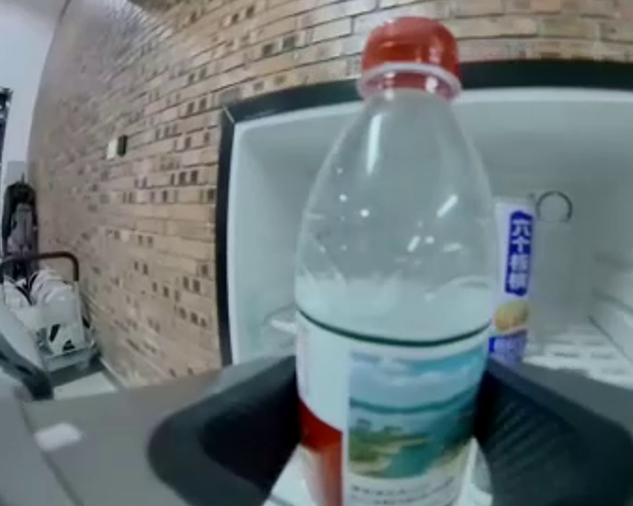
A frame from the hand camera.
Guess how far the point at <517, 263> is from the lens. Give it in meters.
0.168 meters
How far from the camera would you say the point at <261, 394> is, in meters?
0.070 meters
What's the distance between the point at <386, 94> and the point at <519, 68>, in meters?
0.131 meters
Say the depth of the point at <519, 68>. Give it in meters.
0.120 meters
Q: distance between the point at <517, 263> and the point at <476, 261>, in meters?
0.153 meters
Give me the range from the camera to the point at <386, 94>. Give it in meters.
0.071 meters
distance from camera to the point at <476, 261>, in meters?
0.058 meters
